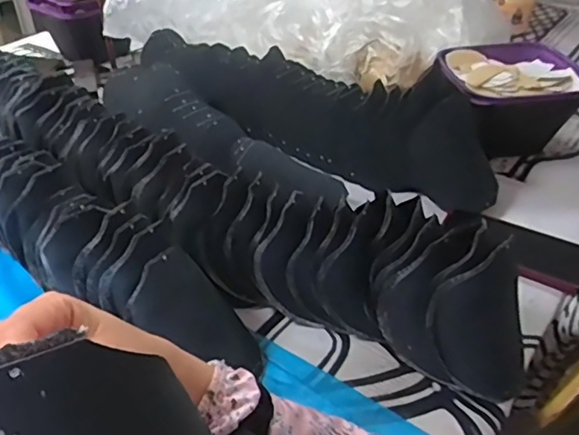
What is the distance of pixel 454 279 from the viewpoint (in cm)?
48.7

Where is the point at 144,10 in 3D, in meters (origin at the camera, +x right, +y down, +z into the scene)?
(-0.239, -0.338, 0.927)

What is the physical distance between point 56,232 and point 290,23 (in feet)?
1.888

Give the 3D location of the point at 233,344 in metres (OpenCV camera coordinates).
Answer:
(-0.054, 0.121, 0.533)

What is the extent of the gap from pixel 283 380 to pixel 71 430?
0.390 m

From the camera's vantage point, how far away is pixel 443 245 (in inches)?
20.22

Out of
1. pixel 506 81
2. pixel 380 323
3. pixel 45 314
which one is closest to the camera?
pixel 45 314

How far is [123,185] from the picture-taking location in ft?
2.077

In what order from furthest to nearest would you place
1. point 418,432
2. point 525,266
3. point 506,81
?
point 506,81
point 525,266
point 418,432

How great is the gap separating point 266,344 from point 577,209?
17.43 inches

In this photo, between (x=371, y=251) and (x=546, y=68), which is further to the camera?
(x=546, y=68)

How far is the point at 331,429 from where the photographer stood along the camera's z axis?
369 millimetres

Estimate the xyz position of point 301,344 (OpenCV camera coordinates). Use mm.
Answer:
(12, 131, 584)

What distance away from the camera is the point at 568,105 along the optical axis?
761 millimetres

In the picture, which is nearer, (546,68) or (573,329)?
(573,329)

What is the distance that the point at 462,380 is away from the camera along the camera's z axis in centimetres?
52.4

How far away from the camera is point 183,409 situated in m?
0.211

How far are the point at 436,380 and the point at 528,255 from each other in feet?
0.690

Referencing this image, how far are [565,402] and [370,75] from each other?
583 mm

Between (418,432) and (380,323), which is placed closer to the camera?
(418,432)

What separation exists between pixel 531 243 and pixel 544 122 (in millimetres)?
199

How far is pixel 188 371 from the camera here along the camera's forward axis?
0.323 meters

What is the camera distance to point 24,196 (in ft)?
1.877
